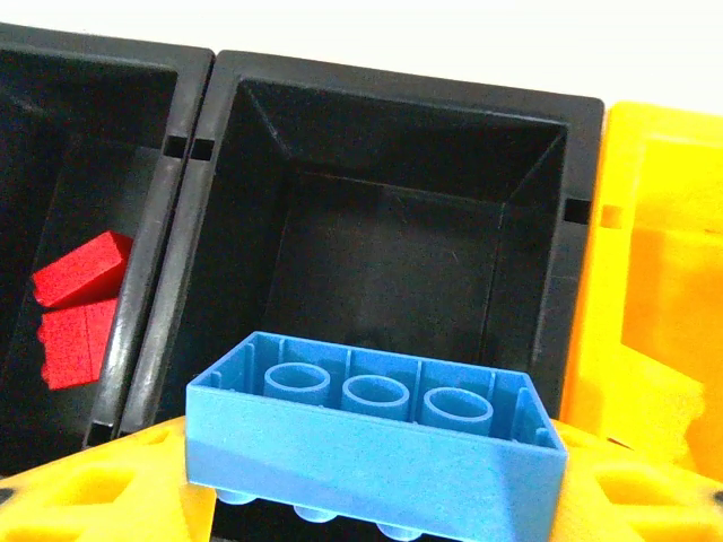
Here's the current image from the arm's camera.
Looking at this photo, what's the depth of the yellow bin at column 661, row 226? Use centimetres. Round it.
19 centimetres
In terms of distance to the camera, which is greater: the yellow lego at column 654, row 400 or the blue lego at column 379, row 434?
The yellow lego
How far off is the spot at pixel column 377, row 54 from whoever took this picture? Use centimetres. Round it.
22 centimetres
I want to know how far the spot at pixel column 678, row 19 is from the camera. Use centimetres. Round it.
21 centimetres
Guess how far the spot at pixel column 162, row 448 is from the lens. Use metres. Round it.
0.08 metres
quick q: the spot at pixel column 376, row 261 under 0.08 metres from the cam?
No
